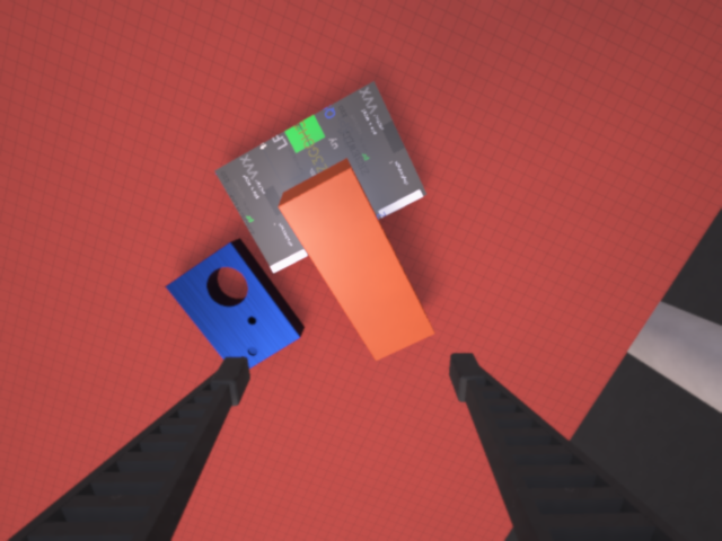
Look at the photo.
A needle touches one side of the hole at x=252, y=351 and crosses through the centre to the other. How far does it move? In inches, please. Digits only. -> 0.3
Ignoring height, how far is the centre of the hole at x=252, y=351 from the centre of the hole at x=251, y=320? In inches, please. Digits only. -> 1.0
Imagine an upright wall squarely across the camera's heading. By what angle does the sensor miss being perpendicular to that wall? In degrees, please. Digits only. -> 13
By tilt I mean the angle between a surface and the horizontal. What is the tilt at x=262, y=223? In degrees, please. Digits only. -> 0
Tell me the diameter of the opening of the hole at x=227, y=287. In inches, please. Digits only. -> 1.3
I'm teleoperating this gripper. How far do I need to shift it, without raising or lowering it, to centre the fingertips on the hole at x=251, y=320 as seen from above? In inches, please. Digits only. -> 3.6
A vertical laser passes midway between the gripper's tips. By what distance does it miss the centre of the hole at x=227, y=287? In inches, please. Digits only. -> 4.0
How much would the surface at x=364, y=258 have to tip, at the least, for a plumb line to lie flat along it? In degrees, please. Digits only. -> 76
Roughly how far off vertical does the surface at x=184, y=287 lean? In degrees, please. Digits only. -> 90
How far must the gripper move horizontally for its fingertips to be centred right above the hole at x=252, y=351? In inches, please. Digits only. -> 4.1
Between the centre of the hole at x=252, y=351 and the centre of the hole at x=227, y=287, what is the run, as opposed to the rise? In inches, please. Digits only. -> 2.2
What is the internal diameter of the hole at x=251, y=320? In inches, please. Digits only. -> 0.3
